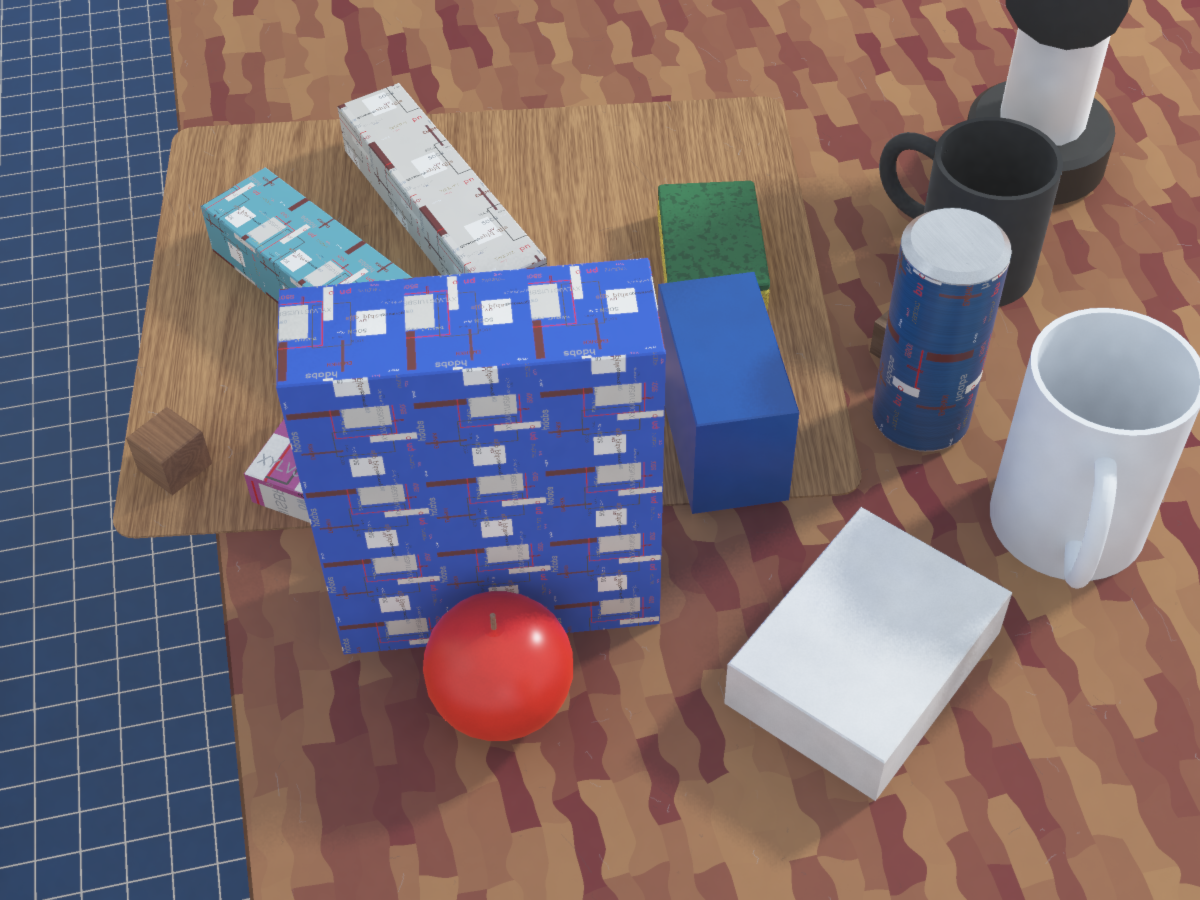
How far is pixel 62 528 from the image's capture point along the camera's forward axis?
6.068 ft

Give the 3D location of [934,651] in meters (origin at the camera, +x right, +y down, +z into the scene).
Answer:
(0.155, 0.093, 0.758)

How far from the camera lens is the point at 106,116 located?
231.2cm

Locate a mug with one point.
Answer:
(989,170)

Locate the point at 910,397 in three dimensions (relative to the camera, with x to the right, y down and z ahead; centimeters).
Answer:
(16.1, -2.7, 84.8)

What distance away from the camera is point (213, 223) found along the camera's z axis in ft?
3.146

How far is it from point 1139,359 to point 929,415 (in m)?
0.109

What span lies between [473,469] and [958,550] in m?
0.278

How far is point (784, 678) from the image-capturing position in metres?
0.750

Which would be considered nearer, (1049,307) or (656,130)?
(1049,307)

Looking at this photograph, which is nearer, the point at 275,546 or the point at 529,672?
the point at 529,672

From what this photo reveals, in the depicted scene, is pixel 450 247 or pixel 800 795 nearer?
pixel 800 795

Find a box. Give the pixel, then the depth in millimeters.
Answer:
[727, 393], 812 millimeters

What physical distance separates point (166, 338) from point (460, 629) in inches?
12.23

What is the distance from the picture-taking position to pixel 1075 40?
0.912 metres

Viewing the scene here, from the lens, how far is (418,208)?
95.5 cm

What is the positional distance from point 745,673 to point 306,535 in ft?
0.815

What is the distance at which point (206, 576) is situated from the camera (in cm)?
180.4

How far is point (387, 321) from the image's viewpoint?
67.4cm
